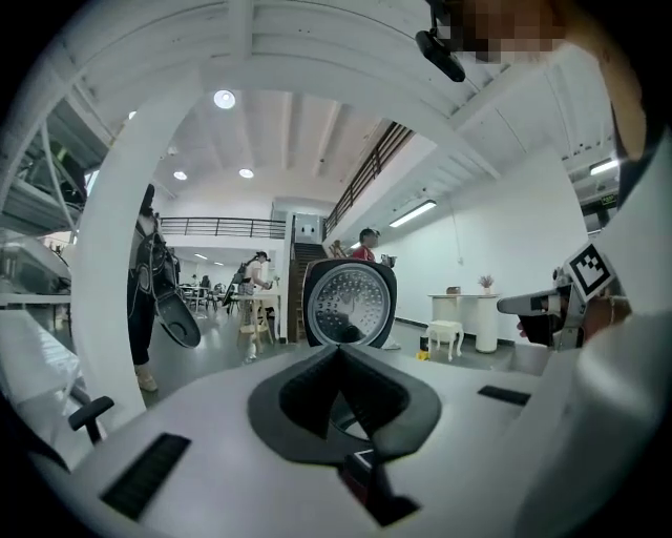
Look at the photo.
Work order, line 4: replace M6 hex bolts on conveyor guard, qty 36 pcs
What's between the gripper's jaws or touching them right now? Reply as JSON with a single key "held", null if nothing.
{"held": null}

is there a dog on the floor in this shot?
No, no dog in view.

depth of the surface at x=292, y=283 relative to the spot at x=348, y=302, how much more
I need it in m.
1.92 m

what is distance of the surface at x=442, y=315 to the camera
I need it in m.
2.04 m

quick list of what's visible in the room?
A staircase, a balcony with railings, ceiling lights, a small white stool, a plant on a white stand, tables and several people.

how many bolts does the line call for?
36 pcs

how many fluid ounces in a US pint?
16 fl oz

